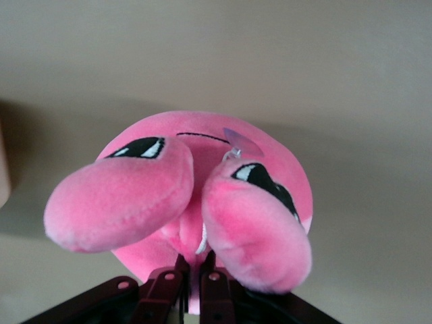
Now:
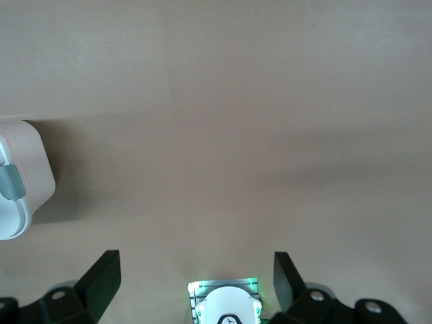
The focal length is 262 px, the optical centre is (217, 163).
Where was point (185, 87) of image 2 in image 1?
[237, 108]
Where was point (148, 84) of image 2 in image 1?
[182, 87]
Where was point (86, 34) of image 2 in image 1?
out of view
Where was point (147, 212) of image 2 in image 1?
hidden
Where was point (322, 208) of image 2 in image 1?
[363, 305]
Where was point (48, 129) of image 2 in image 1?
[11, 114]
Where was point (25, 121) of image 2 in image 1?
out of view
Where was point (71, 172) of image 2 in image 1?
[37, 179]
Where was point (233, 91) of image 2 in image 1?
[304, 133]
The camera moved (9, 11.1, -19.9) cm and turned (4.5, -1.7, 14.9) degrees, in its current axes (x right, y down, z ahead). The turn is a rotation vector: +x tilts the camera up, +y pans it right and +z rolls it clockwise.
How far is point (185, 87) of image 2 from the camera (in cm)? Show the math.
Same point in image 1: (237, 108)
Lens distortion: small
With the camera's turn undone = (237, 108) rotated by (-4.5, 1.7, -14.9) degrees = (232, 125)
Shift in x = 232 - 185 = 47 px
Pixels from centre = 232 - 217 = 15 px
Depth = (focal length * move right - pixels from centre * move ahead) / shift = (262 * 9 - 15 * (-19.9)) / 47 = (2358 - (-298.5)) / 47 = 2656.5 / 47 = 56.5 cm
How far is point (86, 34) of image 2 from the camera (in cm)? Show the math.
Same point in image 1: out of view, so can't triangulate
Depth ≈ 53.4 cm
